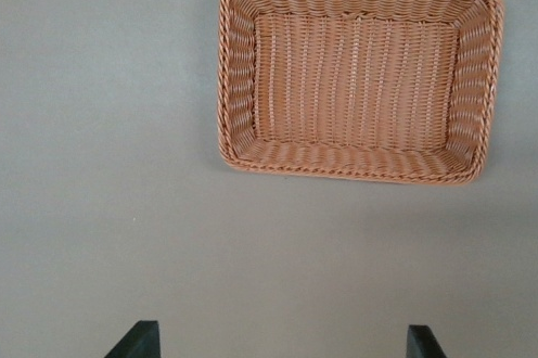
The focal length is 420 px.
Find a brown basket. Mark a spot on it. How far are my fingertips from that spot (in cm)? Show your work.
Where the fingertips would meet: pixel (283, 348), depth: about 16.4 cm
Brown basket: pixel (356, 76), depth: about 57.5 cm
Forward = object depth - fingertip depth = 57.5 - 16.4 = 41.1 cm
Right of the fingertips: about 7.3 cm
Down from the fingertips: about -21.6 cm
Distance = sqrt(forward^2 + right^2 + down^2) = sqrt(41.1^2 + 7.3^2 + (-21.6)^2) = 47.0 cm
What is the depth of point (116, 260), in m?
0.643
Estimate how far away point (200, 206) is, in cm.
62.3
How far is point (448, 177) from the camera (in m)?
0.543
